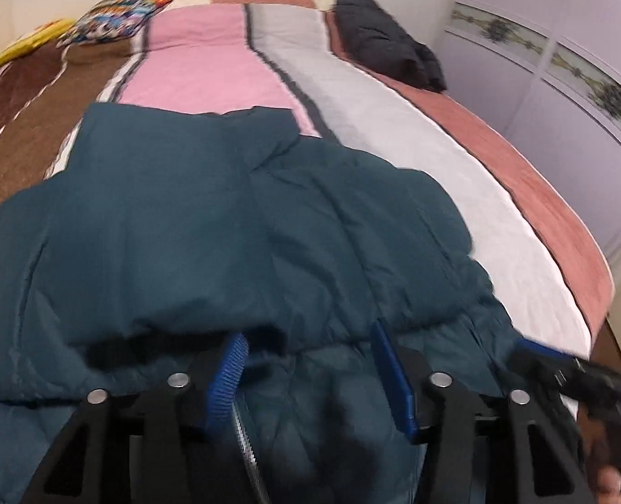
Input: Find which of the surface at <264, 156> and the folded black garment at <383, 39> lies farther from the camera.
Output: folded black garment at <383, 39>
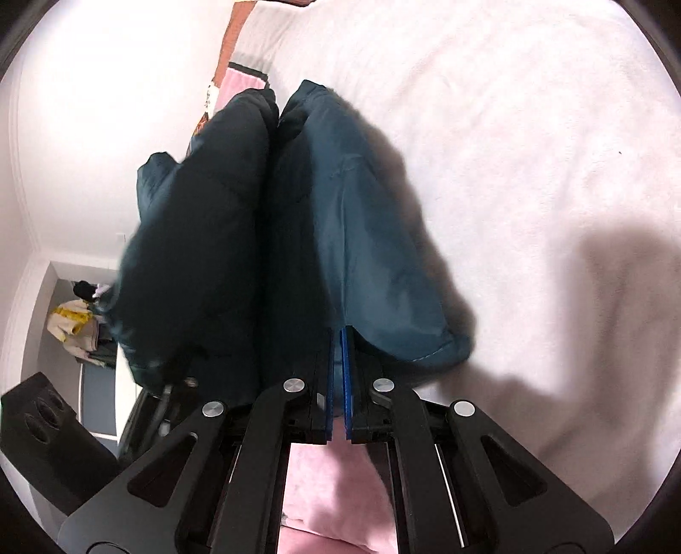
Input: Find which of the surface at <489, 413> and the surface at <182, 154> lies farther from the camera.
Output: surface at <182, 154>
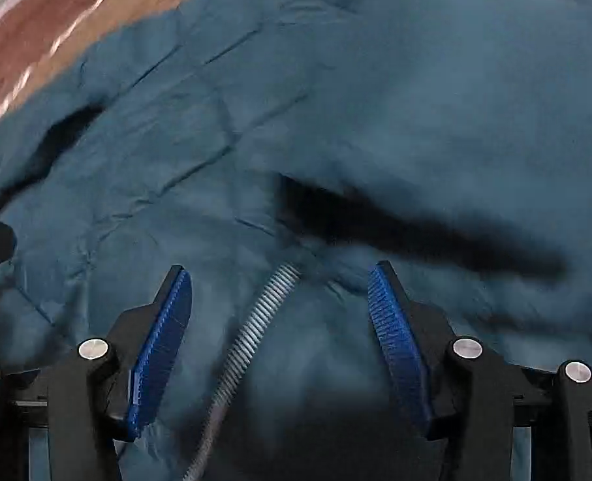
Input: Find which of the sleeve at <514, 151> and the surface at <532, 393> lies farther from the camera.
Output: sleeve at <514, 151>
